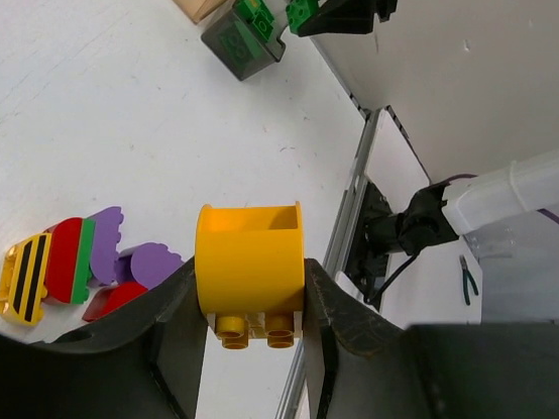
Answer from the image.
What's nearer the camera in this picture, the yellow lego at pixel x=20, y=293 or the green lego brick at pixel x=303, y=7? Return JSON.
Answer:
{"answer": "yellow lego"}
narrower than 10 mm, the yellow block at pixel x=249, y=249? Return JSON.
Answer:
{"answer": false}
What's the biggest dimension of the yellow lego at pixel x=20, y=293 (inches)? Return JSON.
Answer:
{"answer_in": 2.3}
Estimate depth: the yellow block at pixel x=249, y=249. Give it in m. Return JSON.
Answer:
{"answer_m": 0.119}
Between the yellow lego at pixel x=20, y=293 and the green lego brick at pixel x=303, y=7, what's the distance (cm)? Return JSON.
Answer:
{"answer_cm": 37.5}
